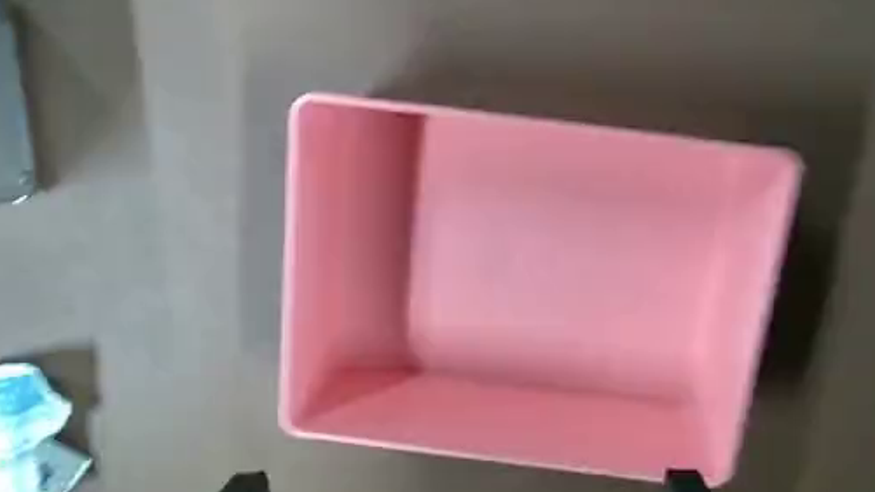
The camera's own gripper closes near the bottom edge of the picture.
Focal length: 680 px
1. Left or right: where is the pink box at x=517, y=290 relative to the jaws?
right
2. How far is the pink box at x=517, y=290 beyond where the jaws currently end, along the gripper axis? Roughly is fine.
0.39 meters
